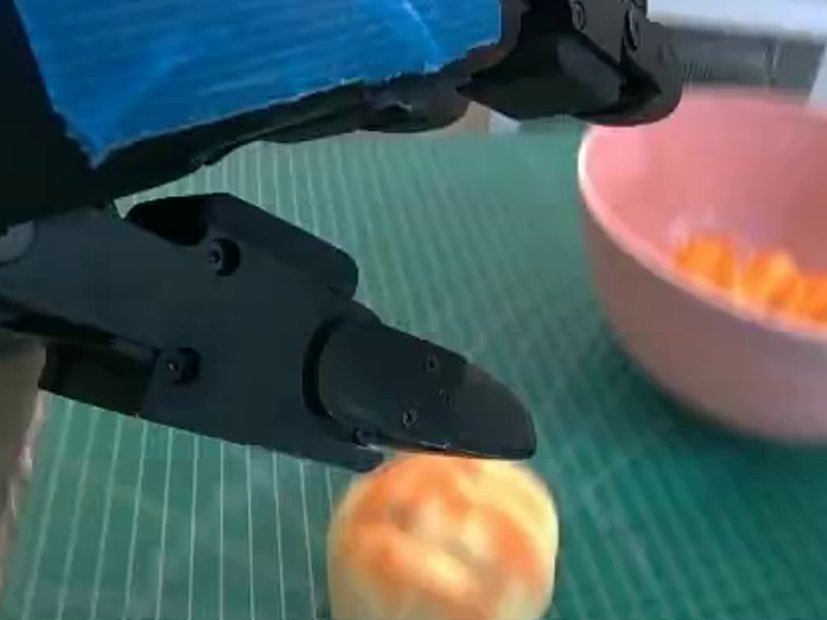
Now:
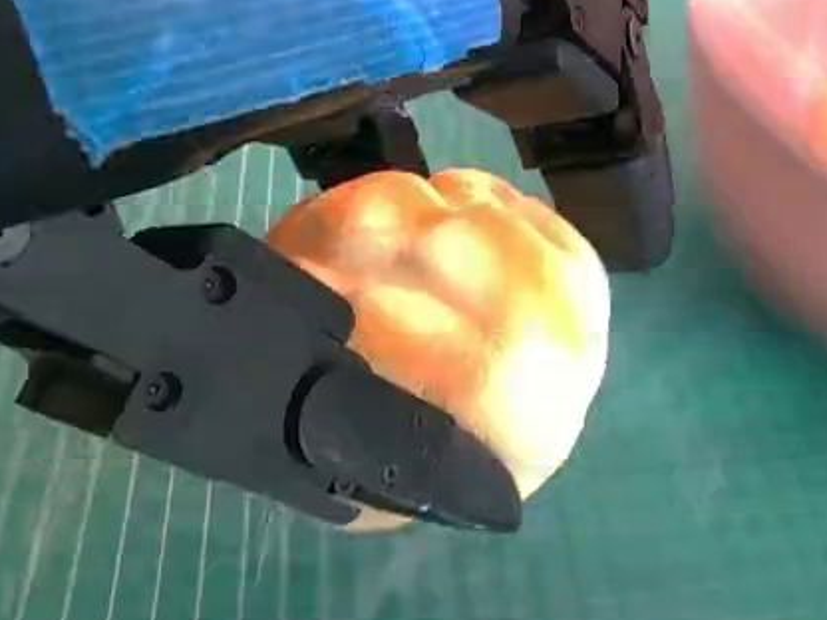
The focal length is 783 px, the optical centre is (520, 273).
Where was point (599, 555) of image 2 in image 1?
out of view
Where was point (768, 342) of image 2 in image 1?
[663, 463]
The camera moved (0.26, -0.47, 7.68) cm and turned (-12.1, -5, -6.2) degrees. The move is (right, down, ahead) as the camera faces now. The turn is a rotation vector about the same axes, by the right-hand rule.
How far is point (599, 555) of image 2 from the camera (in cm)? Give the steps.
In image 1: out of view, so can't triangulate
Depth by eye: about 20.0 cm
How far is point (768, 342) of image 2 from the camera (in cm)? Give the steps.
In image 1: (663, 463)
Lens distortion: small
Corrected for the turn = (663, 463) rotated by (12.1, 5, 6.2) degrees = (717, 314)
Shift in x = 717 - 768 = -51 px
Pixels from centre = 717 - 520 = 197 px
Depth = (focal length * move right - pixels from centre * move ahead) / shift = (783 * 0.26 - 197 * 7.68) / (-51) = (203.58 - 1512.96) / (-51) = -1309.38 / (-51) = 25.7 cm
